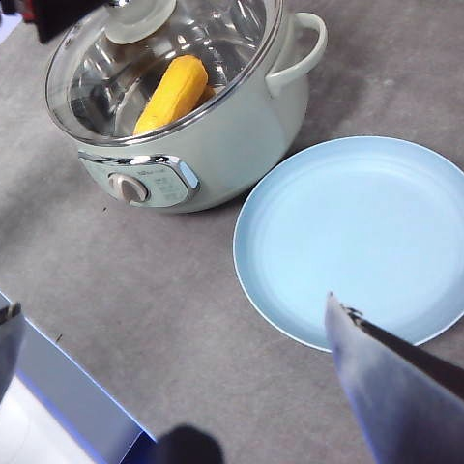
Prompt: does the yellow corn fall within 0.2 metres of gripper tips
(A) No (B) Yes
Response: A

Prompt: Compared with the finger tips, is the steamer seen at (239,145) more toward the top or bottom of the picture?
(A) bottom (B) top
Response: B

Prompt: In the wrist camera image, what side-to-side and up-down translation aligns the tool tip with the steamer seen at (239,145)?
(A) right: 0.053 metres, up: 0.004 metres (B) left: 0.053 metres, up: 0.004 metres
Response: A

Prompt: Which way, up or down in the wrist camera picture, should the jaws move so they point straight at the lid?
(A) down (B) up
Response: B

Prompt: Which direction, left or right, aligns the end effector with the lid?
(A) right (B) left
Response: A

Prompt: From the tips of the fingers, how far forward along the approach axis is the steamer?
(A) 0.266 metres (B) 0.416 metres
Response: A

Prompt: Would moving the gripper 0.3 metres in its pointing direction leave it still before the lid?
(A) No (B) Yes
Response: B

